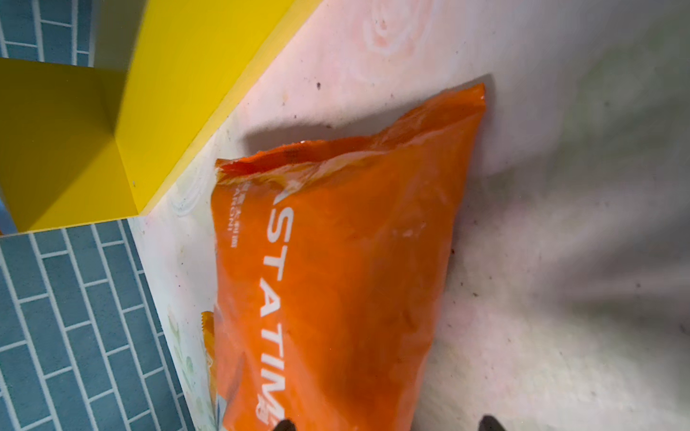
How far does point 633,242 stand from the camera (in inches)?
3.33

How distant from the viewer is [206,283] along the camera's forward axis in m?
0.383

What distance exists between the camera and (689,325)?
76mm

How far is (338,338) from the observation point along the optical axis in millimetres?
103

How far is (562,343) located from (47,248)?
0.796m

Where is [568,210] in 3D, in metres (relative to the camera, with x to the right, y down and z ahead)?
(0.072, -0.001, 0.096)

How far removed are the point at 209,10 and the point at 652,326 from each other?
27.6 cm

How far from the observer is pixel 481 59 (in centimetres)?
11.2

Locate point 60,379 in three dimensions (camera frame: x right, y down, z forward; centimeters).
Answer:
(-48.4, 26.8, 59.2)

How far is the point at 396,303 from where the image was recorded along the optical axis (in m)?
0.103

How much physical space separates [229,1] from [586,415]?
10.34 inches

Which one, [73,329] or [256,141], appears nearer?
[256,141]

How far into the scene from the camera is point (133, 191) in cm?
50.2

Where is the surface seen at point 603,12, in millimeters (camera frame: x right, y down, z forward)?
(71, -52, 86)

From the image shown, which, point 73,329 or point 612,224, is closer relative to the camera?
point 612,224

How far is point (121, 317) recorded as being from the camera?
0.664m

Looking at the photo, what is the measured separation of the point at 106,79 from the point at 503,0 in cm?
52.1

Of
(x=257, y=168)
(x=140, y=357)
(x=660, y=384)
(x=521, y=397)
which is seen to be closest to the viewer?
(x=660, y=384)

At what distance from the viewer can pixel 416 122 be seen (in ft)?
0.411

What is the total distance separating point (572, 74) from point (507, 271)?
63 millimetres

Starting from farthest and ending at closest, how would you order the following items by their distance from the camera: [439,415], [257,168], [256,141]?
1. [256,141]
2. [257,168]
3. [439,415]

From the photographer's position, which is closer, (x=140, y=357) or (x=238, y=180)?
(x=238, y=180)

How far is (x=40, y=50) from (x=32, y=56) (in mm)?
22
